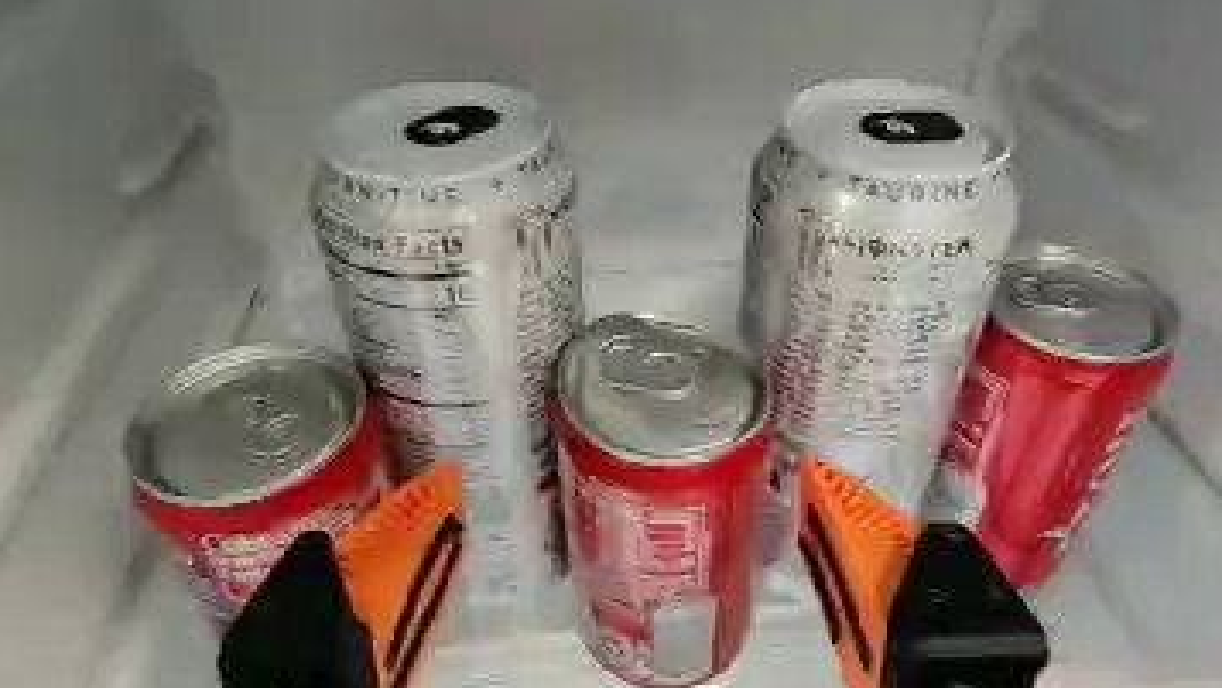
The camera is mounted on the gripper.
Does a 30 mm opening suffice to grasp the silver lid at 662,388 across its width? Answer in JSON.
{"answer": false}
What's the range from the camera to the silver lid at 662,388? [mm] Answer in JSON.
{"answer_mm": 202}
